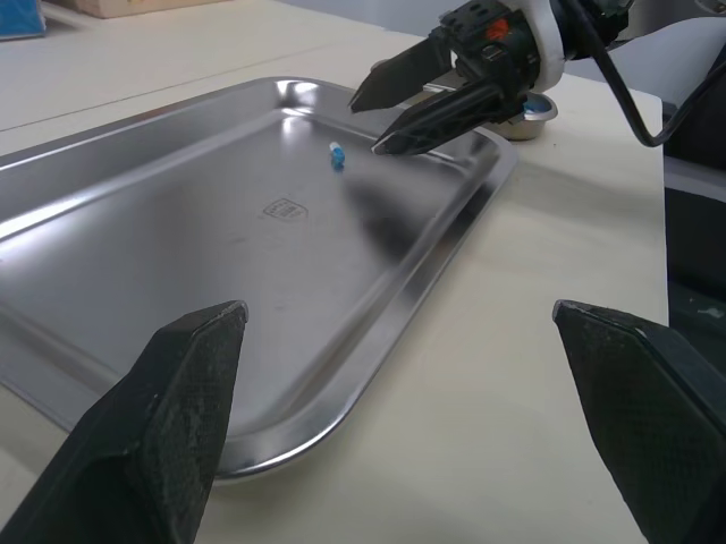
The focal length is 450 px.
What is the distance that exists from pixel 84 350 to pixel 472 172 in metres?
0.24

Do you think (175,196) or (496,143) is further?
(496,143)

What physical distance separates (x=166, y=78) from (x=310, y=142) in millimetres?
169

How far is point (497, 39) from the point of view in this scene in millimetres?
233

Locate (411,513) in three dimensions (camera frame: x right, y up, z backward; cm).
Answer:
(1.3, -6.8, -12.5)

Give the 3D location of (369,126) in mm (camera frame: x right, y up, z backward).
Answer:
(4, 111, -345)

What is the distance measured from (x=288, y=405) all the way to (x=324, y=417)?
0.02 metres

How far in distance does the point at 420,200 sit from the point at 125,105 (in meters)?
0.23

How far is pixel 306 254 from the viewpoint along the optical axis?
215 millimetres

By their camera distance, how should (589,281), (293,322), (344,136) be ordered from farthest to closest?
(344,136), (589,281), (293,322)

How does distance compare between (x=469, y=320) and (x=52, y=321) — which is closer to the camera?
(x=52, y=321)

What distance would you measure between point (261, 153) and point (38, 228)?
0.446 ft

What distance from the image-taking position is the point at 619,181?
338 millimetres

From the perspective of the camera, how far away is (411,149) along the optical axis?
0.843 ft

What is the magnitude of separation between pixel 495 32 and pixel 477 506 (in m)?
0.23

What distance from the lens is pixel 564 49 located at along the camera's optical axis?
23.9 cm

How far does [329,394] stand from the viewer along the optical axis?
0.432ft

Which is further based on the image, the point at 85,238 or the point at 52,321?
the point at 85,238

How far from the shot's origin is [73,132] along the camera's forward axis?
28.5 centimetres

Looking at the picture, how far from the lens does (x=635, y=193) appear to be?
0.33 meters

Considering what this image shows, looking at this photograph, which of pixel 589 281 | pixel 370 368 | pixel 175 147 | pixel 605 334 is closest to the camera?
pixel 605 334

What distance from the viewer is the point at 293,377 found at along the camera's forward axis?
15.3 centimetres

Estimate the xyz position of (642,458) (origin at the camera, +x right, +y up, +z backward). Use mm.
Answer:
(45, -30, -72)
